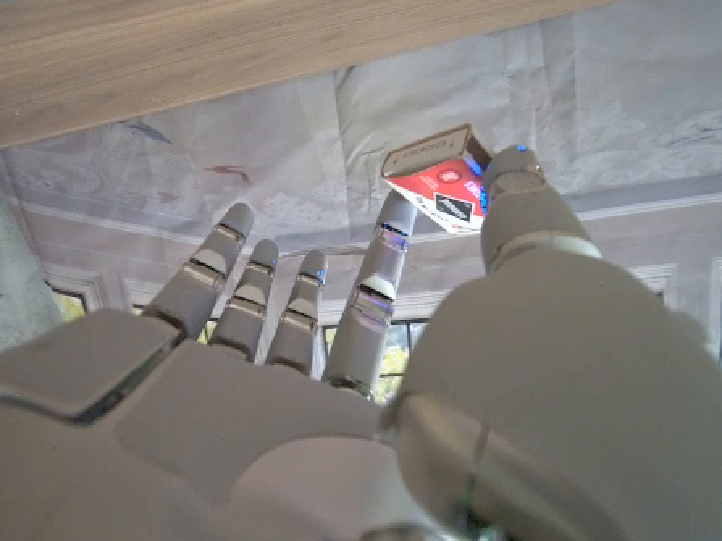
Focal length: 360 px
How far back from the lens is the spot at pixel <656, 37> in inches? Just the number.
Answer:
17.6
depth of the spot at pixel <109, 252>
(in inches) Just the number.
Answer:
18.4
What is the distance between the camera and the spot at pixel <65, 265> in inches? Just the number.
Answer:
18.6
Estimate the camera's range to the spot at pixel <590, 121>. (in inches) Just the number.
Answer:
17.8
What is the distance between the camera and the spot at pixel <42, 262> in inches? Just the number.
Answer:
18.7
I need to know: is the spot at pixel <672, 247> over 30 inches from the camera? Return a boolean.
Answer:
False
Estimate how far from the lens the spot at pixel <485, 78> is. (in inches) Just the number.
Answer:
17.6
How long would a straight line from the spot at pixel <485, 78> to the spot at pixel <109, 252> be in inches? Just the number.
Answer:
20.9
